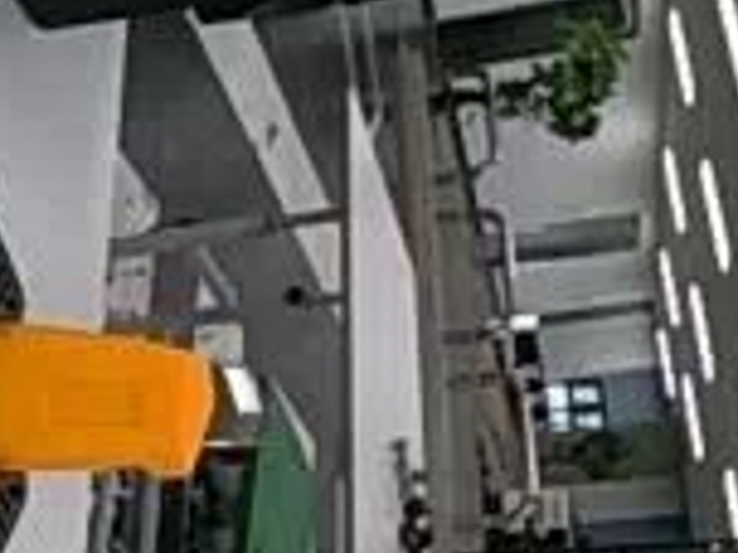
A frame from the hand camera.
By my estimate, the spot at (517, 196) is 1099 centimeters from the camera.
A string stretched from the spot at (643, 346) to the spot at (643, 278) would measure 112 centimeters.
As the crow flies, the spot at (638, 147) to the spot at (109, 128) is 1032 centimeters.
The distance between the camera and the spot at (390, 545) comes out to 160 centimeters.
In camera coordinates, the spot at (308, 371) has a depth of 422 centimeters.
As for the spot at (638, 147) and the spot at (643, 346), the farther away is the spot at (643, 346).
Comparing the spot at (643, 278) with the spot at (109, 128), the object at greater depth is the spot at (643, 278).
From the spot at (517, 196) to the spot at (308, 371) it is 710 centimeters.
